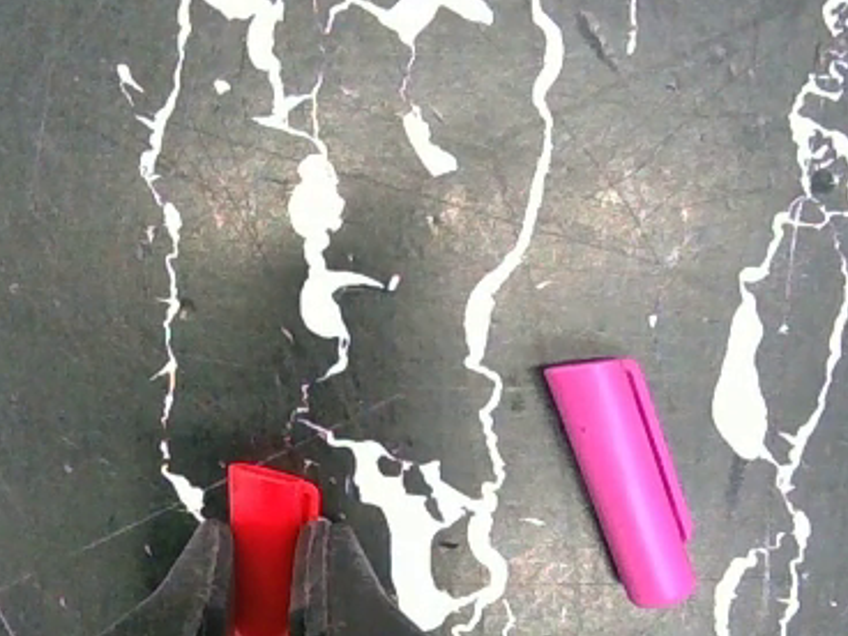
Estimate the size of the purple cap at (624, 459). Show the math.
Actual size ≈ 4.1 cm
Opposite edges: (589, 362), (676, 603)
Apparent size = √((676 − 589)² + (603 − 362)²) = 256 px
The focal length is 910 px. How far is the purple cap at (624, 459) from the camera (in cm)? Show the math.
Depth = focal length × actual size ÷ apparent size = 910 × 4.1 ÷ 256 = 14.6 cm
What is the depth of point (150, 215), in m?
0.14
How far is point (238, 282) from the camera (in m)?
0.15
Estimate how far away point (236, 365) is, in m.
0.15
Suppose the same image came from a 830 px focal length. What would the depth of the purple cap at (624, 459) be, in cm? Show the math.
Depth = focal length × actual size ÷ apparent size = 830 × 4.1 ÷ 256 = 13.3 cm
